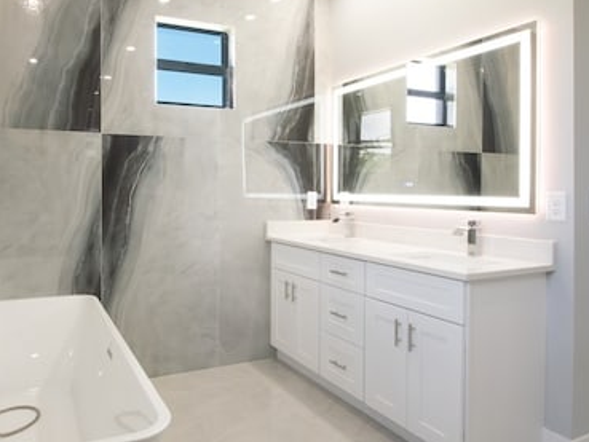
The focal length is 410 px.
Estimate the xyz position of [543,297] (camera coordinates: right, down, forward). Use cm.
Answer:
(113, 35, 223)

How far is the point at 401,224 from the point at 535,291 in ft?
2.95

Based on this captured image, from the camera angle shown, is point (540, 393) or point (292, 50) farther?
point (292, 50)

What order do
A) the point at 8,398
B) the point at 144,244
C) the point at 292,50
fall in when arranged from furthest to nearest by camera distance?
the point at 292,50
the point at 144,244
the point at 8,398

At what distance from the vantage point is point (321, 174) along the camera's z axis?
3.47 metres

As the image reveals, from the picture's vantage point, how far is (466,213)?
8.46 ft

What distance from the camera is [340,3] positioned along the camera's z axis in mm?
3346

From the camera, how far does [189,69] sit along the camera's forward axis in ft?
9.46

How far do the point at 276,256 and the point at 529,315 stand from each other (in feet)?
5.07

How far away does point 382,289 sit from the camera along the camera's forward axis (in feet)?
7.53

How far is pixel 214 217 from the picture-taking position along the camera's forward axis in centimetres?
298

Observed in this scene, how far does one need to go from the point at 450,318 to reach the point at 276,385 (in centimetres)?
133

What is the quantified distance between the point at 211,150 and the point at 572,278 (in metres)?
2.14

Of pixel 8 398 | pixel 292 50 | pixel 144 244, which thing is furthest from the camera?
pixel 292 50

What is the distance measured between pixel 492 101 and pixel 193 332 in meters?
2.35

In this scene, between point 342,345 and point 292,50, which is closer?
point 342,345

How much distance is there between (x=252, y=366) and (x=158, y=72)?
7.38ft

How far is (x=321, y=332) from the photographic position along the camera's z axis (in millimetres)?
2700

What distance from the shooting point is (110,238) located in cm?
258

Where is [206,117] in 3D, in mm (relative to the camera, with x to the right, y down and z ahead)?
(-661, -765, 2906)

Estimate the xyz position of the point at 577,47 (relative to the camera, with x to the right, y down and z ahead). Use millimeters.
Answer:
(1251, -807, 2126)

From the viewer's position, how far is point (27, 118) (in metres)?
2.26

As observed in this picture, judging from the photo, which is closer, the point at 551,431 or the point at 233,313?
the point at 551,431
